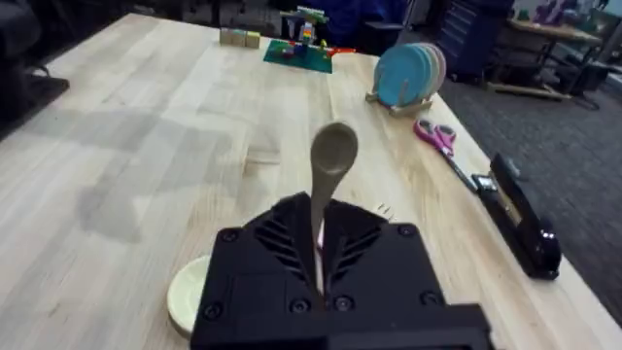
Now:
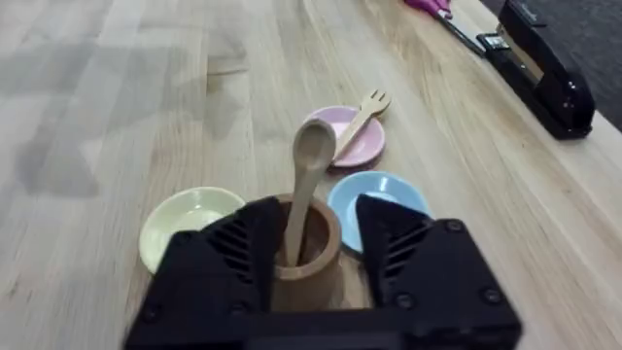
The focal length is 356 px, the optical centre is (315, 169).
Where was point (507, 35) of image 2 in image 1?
[496, 181]
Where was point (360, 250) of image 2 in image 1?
hidden
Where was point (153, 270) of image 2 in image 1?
[176, 318]
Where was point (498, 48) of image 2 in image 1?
[487, 189]
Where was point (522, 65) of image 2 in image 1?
[506, 207]
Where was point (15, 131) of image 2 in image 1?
[82, 175]
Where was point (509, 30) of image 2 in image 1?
[497, 177]
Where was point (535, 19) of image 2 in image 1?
[518, 174]
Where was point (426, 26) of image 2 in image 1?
[431, 158]
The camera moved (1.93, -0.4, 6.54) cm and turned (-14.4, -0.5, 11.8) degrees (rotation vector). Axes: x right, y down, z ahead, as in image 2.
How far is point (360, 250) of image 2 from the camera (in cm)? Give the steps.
Same point in image 1: hidden, so can't triangulate
Depth ≈ 25.0 cm
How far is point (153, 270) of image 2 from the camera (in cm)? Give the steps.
Same point in image 1: (176, 318)
Lens distortion: small
Corrected for the turn = (176, 318) rotated by (14.4, 0.5, -11.8) degrees = (212, 244)
Disparity in x = 212 − 153 = 59 px
Pixels from centre = 212 − 315 = -103 px
Depth = (focal length × move right − pixels from centre × move ahead) ÷ disparity = (356 × 1.93 − (-103) × 6.54) ÷ 59 = (687.08 − (-673.62)) ÷ 59 = 1360.7 ÷ 59 = 23.1 cm
